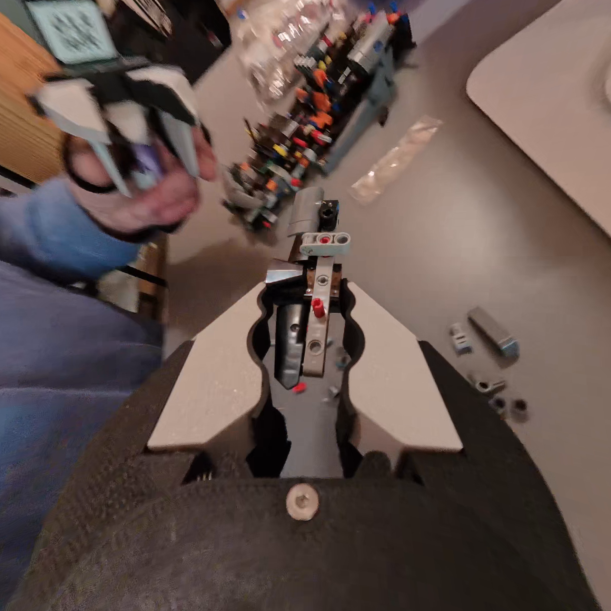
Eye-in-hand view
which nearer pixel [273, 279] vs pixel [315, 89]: Pixel [273, 279]
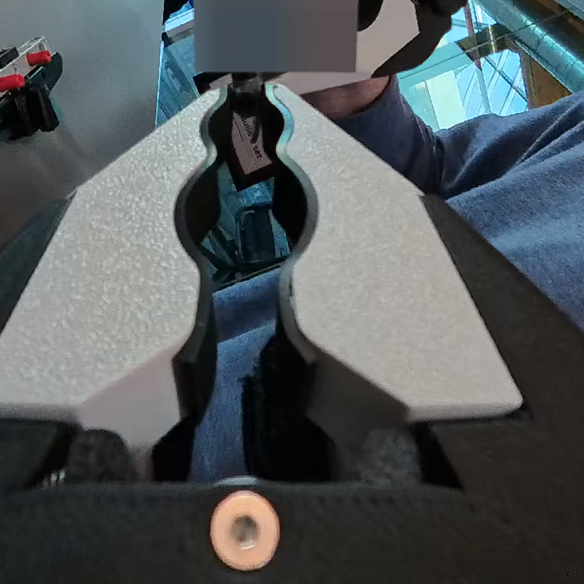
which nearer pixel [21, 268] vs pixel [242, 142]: Pixel [21, 268]
